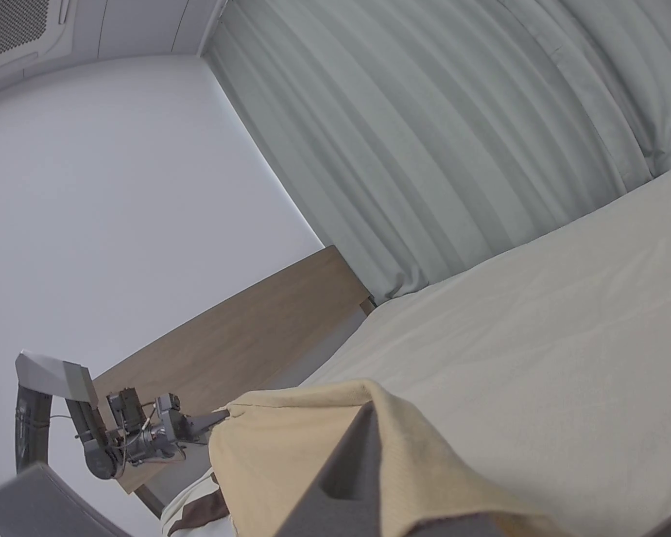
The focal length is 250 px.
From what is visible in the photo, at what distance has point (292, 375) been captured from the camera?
43.34 inches

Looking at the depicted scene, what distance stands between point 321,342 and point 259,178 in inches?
42.23

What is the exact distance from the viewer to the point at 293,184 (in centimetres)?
149.2

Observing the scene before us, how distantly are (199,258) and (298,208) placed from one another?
680 millimetres

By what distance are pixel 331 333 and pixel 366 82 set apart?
124.2 cm

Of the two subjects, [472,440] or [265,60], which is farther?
[265,60]

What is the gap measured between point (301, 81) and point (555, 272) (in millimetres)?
1490

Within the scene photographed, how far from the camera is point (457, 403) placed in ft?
1.20

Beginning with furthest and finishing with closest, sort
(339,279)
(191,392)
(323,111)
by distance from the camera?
(339,279), (323,111), (191,392)

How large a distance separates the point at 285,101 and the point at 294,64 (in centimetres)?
22.3

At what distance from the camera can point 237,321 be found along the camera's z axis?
3.621 feet

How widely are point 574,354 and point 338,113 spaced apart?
1.35 m

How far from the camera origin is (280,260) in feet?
4.69

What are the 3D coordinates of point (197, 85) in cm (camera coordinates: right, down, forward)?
(-108.8, -134.0, 156.0)

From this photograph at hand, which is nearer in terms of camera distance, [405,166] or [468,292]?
[468,292]

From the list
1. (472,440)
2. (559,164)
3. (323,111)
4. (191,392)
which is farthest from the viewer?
(323,111)

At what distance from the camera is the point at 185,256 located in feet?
3.85

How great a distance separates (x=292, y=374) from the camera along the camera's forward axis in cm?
110.2

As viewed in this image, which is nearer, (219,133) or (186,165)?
(186,165)

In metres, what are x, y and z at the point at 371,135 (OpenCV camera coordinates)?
(0.157, -0.642, 1.122)

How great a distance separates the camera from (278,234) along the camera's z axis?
4.873ft

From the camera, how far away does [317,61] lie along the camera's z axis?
1.10m

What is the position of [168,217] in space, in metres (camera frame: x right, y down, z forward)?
(-0.866, -0.253, 1.196)
